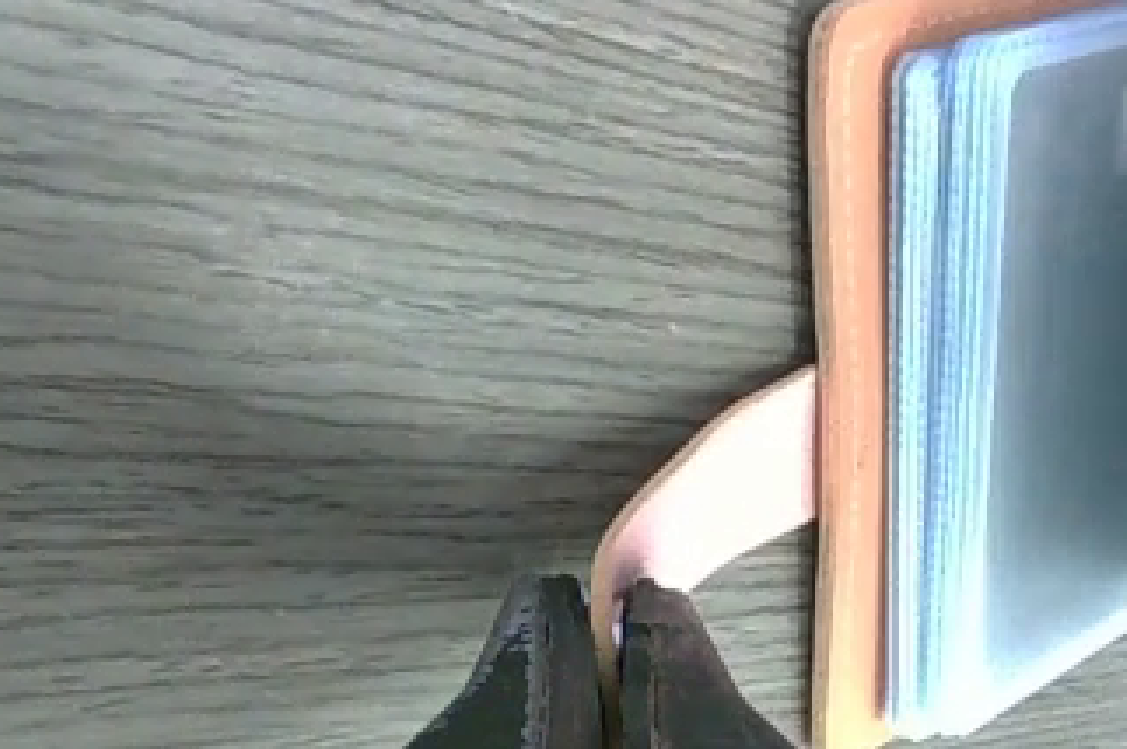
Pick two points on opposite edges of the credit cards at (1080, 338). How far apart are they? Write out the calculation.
Actual size ≈ 9.5 cm
Edges: (1046, 683), (1114, 3)
Size in pixels = √((1114 - 1046)² + (683 - 3)²) = 683 px
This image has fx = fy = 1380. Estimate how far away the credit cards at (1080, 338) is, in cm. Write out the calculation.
Depth = focal length × actual size / size in pixels = 1380 × 9.5 / 683 = 19.2 cm
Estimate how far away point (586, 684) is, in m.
0.121
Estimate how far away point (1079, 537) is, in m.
0.196
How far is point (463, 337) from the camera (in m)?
0.140
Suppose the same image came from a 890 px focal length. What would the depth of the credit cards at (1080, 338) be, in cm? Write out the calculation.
Depth = focal length × actual size / size in pixels = 890 × 9.5 / 683 = 12.4 cm
